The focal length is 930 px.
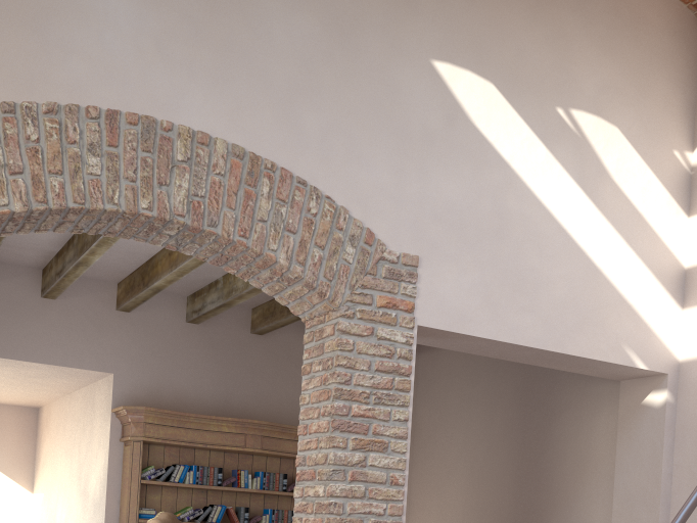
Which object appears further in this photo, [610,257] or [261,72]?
[610,257]

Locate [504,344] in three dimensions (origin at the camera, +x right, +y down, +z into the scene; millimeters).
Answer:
(843, 438, 5096)

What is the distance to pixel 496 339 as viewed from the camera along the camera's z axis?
16.4 feet

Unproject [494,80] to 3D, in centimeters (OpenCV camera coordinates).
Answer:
(76, -90, 533)

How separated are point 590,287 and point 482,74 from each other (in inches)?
49.9

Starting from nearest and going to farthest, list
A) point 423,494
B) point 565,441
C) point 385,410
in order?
point 385,410 < point 565,441 < point 423,494

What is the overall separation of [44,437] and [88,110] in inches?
220

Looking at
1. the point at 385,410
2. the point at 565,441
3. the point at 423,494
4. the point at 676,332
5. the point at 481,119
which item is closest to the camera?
the point at 385,410

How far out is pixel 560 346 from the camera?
205 inches

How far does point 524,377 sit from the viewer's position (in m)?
6.89

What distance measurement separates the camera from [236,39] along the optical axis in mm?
4623

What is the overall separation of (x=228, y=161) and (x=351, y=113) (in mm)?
719

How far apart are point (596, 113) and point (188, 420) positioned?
3.39 metres

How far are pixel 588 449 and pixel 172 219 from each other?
333 centimetres

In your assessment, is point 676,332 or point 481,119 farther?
point 676,332

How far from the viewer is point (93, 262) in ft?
19.1

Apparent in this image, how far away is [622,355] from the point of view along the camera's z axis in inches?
214

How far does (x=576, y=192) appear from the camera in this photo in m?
5.48

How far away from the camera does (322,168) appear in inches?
185

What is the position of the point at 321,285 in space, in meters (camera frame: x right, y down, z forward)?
(-0.13, 0.12, 4.54)

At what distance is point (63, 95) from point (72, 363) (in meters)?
3.05

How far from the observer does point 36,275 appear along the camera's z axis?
22.3 ft

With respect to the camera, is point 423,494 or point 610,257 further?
point 423,494
